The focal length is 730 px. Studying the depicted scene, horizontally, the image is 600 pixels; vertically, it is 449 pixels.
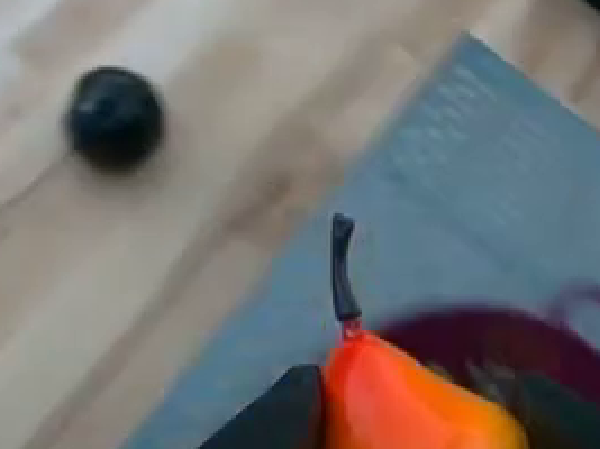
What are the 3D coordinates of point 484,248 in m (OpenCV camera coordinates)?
(0.086, 0.011, 0.332)

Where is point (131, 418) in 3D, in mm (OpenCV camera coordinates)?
(-92, 108, 402)

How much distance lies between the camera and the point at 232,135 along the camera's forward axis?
0.484 metres

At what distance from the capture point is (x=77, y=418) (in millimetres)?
396

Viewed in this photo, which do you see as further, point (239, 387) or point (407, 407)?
point (239, 387)

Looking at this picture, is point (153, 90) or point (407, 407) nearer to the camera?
point (407, 407)

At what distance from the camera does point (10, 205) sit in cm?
43.6

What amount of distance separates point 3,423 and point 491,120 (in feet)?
0.977

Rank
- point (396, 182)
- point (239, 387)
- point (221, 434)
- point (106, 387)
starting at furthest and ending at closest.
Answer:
point (106, 387)
point (396, 182)
point (239, 387)
point (221, 434)

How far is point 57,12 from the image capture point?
1.620 ft

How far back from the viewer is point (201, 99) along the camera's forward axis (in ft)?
1.607

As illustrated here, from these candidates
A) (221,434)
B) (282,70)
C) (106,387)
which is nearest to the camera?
(221,434)

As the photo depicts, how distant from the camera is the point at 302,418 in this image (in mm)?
86

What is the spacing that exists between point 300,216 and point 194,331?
0.101m

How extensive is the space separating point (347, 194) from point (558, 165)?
0.379 feet

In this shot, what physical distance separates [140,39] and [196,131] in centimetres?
7.6

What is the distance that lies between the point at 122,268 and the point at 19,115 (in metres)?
0.116

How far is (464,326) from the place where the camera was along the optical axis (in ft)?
0.808

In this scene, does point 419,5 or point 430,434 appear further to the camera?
point 419,5

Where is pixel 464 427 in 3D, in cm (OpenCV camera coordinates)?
(2.1, 2.6, 9.1)

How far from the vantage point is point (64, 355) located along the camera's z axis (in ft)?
1.338

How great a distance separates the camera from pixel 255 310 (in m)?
0.295

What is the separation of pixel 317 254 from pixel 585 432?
232 millimetres
